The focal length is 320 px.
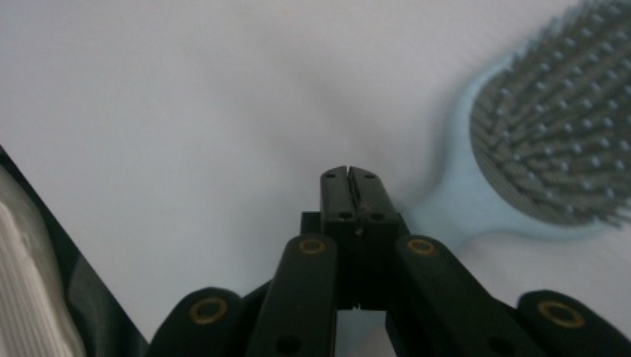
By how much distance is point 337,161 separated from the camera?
13.4 cm

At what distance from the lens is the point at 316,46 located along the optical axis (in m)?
0.148

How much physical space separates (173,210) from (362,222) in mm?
84

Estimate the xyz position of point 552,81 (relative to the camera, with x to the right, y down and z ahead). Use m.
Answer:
(0.107, -0.044, 0.144)

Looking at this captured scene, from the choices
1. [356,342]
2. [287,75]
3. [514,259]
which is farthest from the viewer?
[287,75]

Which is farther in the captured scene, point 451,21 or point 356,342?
point 451,21

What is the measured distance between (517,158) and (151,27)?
0.174 m

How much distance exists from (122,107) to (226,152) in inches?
2.03

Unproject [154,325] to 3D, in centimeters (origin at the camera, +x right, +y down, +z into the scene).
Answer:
(-5.9, 5.4, 11.9)

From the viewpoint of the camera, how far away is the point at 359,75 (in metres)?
0.144

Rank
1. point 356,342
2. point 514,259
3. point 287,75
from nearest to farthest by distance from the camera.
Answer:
point 356,342 → point 514,259 → point 287,75

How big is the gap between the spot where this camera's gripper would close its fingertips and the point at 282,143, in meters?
0.040

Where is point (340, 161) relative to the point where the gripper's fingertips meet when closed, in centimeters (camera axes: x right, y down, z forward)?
(0.2, -1.6, 2.2)

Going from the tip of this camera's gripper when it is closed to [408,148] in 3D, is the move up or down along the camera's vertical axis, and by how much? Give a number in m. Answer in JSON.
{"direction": "up", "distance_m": 0.021}

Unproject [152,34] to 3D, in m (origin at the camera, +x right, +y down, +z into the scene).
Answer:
(-0.076, -0.067, 0.150)

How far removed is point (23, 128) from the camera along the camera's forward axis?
13.8cm

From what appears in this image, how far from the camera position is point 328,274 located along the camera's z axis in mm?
64

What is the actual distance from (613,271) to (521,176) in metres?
0.048

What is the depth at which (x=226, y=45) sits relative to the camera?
148 mm

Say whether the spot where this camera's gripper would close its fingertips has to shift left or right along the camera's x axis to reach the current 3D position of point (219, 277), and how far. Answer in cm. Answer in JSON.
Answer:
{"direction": "left", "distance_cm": 4.5}

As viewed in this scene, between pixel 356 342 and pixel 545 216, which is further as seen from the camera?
pixel 545 216

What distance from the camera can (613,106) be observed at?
0.139 m

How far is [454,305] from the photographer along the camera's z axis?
5.4 cm

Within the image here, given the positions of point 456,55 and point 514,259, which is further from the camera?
point 456,55

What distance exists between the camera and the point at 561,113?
139 mm

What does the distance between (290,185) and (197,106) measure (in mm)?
55
